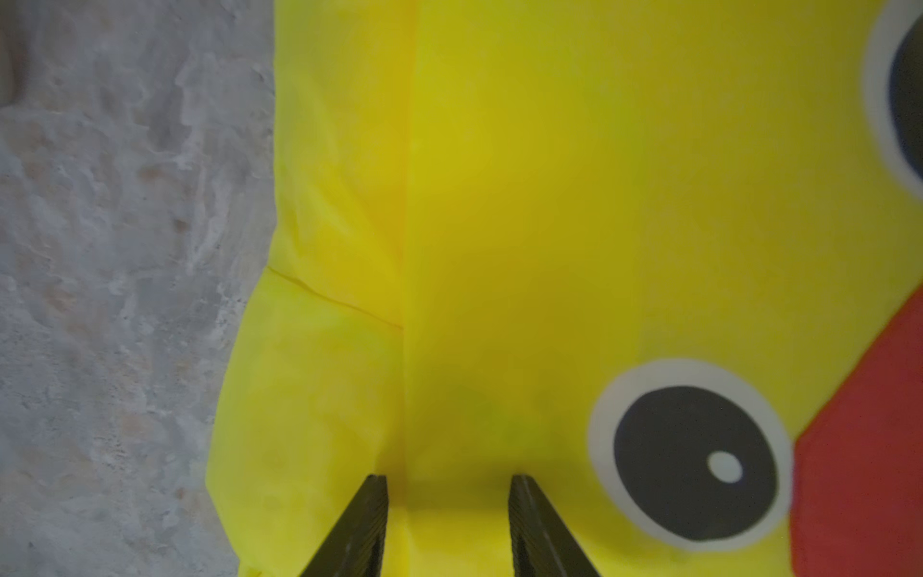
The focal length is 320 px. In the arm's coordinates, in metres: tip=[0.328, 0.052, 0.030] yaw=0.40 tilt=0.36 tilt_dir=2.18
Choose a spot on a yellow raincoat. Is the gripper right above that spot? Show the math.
Yellow raincoat: at (549, 200)
Going straight down, the gripper lands at: (452, 483)
Offset right in the picture ≈ 0.026 m
Offset up in the picture ≈ 0.077 m
Picture right, in the arm's axes = (cos(yaw), sin(yaw)) = (cos(0.40), sin(0.40)) = (0.921, 0.389)
Picture up, in the arm's axes = (-sin(yaw), cos(yaw)) = (-0.389, 0.921)
Move = offset right × picture right + offset up × picture up = 0.026 × (0.921, 0.389) + 0.077 × (-0.389, 0.921) = (-0.006, 0.081) m
Target = tip + move = (0.328, 0.052) + (-0.006, 0.081) = (0.322, 0.133) m
Distance to move = √((-0.006)² + 0.081²) = 0.081 m
Lined up (within 0.02 m)? 0.081 ≥ 0.02, so no
